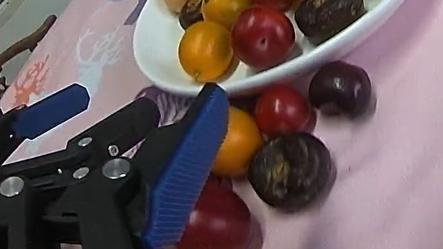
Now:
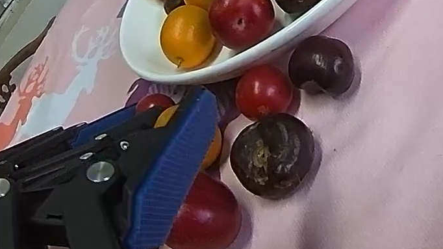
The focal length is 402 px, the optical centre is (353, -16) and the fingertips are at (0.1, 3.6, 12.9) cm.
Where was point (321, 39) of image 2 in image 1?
[342, 64]
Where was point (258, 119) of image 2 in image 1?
[277, 136]
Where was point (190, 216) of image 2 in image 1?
[202, 224]
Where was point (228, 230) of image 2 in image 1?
[240, 239]
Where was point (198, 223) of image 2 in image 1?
[209, 232]
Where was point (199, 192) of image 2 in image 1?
[213, 200]
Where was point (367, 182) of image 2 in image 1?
[381, 199]
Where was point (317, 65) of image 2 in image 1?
[338, 88]
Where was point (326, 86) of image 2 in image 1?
[345, 108]
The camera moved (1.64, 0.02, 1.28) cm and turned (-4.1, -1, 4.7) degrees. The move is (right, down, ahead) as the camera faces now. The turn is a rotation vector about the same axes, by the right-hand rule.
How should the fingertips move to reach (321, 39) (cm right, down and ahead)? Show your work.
Same point in image 1: (342, 64)
Lens distortion: small
Corrected for the turn = (342, 64) rotated by (4.1, 1, -4.7) degrees = (354, 35)
Disparity in x = 354 - 321 = 33 px
Pixels from centre = 354 - 353 = 1 px
Depth = (focal length * move right - pixels from centre * move ahead) / disparity = (402 * 1.64 - 1 * 1.28) / 33 = (659.28 - 1.28) / 33 = 658 / 33 = 19.9 cm
Right of the camera = (x - centre x) * depth / focal length = (321 - 353) * 19.9 / 402 = -1.6 cm
Down from the camera = (y - centre y) * depth / focal length = (39 - (-16)) * 19.9 / 402 = 2.7 cm
From the fingertips = (right, down, depth) - fingertips = (-1.6, 2.7, 19.9) - (0.1, 3.6, 12.9) = (-1.7, -0.9, 7.0) cm
Between the fingers? no
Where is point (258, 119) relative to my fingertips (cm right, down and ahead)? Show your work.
Same point in image 1: (277, 136)
Lens distortion: noticeable, but triangulation still works here
Corrected for the turn = (277, 136) rotated by (4.1, 1, -4.7) degrees = (297, 109)
Disparity in x = 297 - 258 = 39 px
Pixels from centre = 297 - 353 = -56 px
Depth = (focal length * move right - pixels from centre * move ahead) / disparity = (402 * 1.64 - (-56) * 1.28) / 39 = (659.28 - (-71.68)) / 39 = 730.96 / 39 = 18.7 cm
Right of the camera: about -4.7 cm
Down from the camera: about 6.7 cm
From the fingertips = (right, down, depth) - fingertips = (-4.7, 6.7, 18.7) - (0.1, 3.6, 12.9) = (-4.8, 3.1, 5.8) cm
Between the fingers? no
